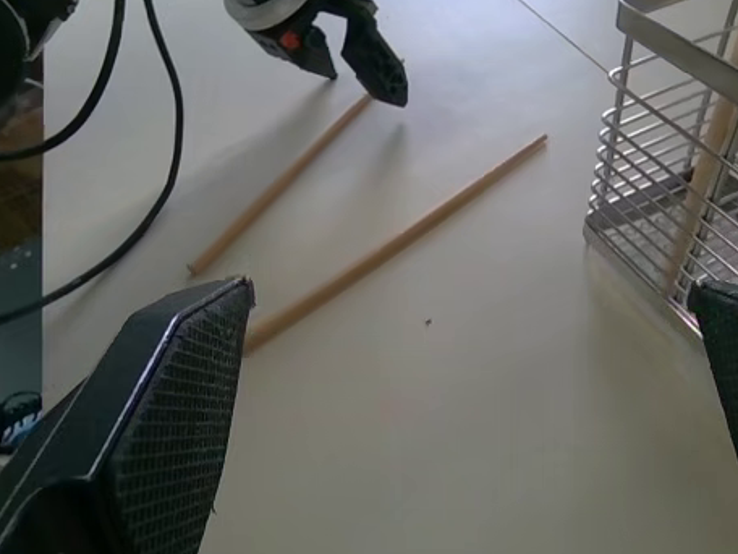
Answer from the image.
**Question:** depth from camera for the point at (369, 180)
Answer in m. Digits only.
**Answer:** 0.399

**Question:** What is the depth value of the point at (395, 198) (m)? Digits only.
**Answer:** 0.386

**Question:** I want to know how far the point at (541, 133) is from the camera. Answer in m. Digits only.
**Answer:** 0.411

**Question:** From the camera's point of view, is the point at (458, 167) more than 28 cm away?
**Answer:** yes

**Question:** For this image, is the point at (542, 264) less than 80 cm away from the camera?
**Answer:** yes

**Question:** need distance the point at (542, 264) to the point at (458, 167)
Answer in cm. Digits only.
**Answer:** 9.3

